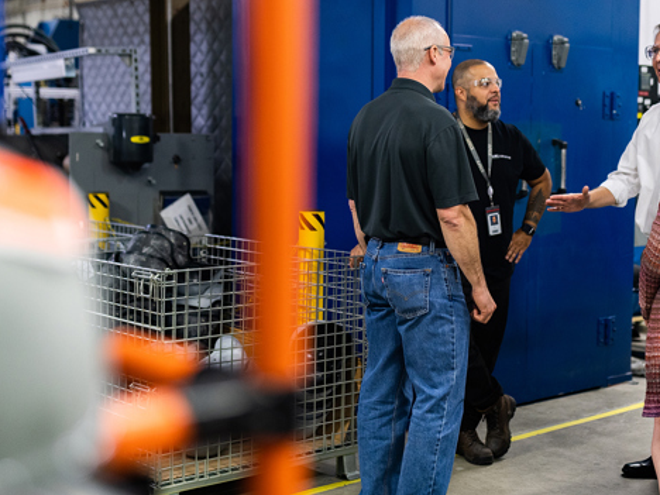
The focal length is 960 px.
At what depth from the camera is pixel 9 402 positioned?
74 centimetres

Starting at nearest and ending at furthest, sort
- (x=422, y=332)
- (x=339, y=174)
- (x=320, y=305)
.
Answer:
(x=422, y=332) < (x=320, y=305) < (x=339, y=174)

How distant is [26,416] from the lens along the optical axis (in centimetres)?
75

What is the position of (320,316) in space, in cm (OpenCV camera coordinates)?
(-5, 34, 479)

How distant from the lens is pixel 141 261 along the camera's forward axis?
460 cm

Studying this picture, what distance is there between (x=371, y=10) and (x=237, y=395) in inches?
189

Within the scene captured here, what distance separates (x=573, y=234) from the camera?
6.41 m

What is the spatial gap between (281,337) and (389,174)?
2.79 m

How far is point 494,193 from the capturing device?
206 inches

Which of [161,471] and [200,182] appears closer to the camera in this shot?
[161,471]

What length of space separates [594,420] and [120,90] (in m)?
4.62

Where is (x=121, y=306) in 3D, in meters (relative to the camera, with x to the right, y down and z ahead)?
(-0.92, 0.26, 4.22)

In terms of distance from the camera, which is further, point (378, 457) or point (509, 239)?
point (509, 239)

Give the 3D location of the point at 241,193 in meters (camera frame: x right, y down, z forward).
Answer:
(-0.63, -0.38, 6.84)

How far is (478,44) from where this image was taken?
18.9 feet

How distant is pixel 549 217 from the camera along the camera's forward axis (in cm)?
619

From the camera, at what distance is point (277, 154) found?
1.03m

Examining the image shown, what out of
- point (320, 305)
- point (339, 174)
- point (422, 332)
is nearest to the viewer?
point (422, 332)

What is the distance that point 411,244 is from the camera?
3.79 metres

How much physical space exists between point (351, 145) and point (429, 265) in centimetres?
68

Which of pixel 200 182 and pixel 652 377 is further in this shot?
pixel 200 182

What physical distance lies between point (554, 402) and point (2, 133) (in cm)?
553

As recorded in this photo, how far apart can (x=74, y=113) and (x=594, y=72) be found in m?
5.15
